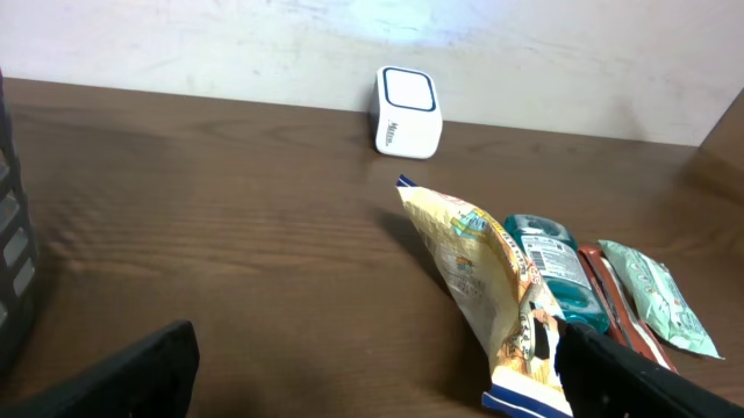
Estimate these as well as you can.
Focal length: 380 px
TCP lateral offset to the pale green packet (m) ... 0.257 right
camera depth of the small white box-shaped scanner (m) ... 0.500
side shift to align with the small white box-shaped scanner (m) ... 0.038 right
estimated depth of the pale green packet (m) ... 0.329
